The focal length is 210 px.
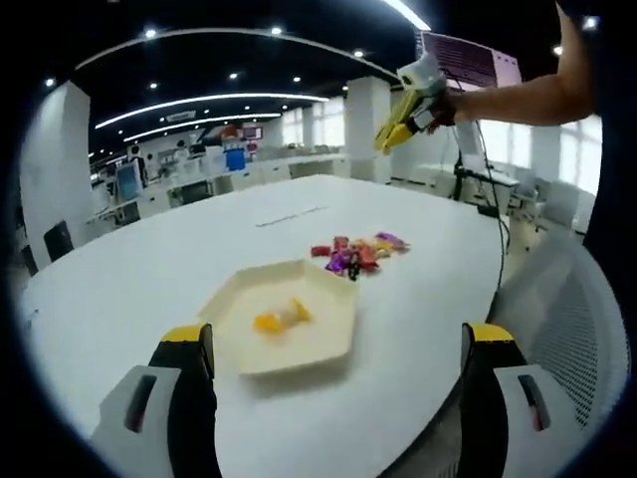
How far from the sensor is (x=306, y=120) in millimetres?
5744

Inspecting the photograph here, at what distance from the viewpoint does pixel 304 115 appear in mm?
5694

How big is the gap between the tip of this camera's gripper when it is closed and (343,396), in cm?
12.2

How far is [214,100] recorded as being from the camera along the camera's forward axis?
13.986 feet

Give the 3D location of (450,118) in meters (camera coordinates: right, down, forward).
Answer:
(0.207, -0.210, 0.287)

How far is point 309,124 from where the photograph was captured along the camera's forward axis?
18.842 feet

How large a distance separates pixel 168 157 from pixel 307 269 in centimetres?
673.4

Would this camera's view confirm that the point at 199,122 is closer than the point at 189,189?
No

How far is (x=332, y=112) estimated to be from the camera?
205.84 inches

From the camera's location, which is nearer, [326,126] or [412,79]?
[412,79]

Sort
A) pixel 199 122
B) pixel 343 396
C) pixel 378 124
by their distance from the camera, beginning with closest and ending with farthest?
pixel 343 396 < pixel 378 124 < pixel 199 122

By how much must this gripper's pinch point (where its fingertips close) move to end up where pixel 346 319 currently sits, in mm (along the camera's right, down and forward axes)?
(20, 56, 133)

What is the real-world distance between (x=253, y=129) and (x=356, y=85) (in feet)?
9.275

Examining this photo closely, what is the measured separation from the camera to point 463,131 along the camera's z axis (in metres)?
0.811

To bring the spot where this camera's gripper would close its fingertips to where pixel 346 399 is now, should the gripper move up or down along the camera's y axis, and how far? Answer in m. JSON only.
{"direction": "down", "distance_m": 0.114}

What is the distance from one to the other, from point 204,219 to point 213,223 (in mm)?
88

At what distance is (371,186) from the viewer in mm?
1058

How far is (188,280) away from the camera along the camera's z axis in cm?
34.0

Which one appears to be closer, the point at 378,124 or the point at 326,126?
the point at 378,124

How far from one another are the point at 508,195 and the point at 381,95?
3546 mm

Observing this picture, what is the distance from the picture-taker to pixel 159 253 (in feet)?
1.414

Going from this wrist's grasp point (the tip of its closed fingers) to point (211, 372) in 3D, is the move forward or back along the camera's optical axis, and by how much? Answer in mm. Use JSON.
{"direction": "back", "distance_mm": 50}

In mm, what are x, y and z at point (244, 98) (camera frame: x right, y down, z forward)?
(-2582, -4015, 4726)

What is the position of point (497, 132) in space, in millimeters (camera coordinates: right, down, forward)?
(3398, -2152, 2965)

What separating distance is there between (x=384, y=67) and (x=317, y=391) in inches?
193.17

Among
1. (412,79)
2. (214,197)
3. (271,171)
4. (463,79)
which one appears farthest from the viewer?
(271,171)

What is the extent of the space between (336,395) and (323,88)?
6.178m
